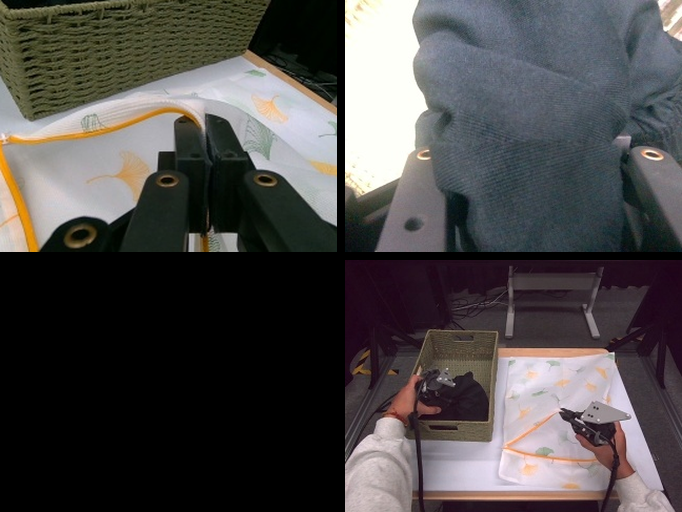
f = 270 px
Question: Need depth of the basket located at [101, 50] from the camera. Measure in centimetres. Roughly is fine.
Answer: roughly 28 cm

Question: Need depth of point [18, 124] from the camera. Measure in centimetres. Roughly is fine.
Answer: roughly 28 cm

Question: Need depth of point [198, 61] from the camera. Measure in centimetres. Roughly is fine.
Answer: roughly 41 cm

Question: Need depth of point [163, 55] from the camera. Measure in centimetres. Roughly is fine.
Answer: roughly 35 cm

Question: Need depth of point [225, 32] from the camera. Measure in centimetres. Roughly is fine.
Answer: roughly 40 cm

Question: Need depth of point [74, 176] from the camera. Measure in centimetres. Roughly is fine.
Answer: roughly 25 cm

